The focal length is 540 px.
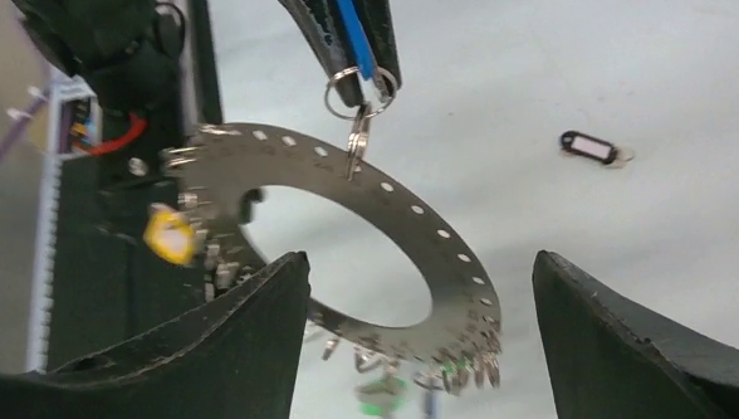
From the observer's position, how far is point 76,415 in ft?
0.17

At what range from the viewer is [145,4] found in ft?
1.37

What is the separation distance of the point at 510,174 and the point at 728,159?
0.18 m

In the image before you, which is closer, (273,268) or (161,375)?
(161,375)

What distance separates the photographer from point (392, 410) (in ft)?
1.19

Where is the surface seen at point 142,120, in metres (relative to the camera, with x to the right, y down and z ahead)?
(-0.196, -0.078, 0.489)

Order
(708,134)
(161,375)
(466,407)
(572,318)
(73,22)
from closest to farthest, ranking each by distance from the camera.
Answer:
(161,375)
(572,318)
(466,407)
(73,22)
(708,134)

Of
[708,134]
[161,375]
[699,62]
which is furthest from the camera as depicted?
[699,62]

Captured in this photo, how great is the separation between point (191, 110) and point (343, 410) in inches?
11.76

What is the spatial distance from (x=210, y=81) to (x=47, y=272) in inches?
8.39

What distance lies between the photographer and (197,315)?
0.332ft

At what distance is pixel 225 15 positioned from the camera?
566mm

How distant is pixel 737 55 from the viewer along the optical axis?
47.6 centimetres

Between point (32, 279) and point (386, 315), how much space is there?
271 mm

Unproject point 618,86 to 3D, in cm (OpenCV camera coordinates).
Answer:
(22.8, -11.3, 47.2)

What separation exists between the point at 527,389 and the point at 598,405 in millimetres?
288

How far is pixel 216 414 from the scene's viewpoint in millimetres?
85

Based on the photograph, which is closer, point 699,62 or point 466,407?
point 466,407

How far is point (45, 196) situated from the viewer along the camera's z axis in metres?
0.47

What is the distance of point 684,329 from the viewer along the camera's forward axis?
86 mm

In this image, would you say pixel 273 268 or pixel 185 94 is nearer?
pixel 273 268

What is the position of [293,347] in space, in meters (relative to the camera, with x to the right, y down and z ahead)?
(-0.018, 0.033, 0.133)

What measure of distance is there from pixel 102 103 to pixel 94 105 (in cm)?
3.6
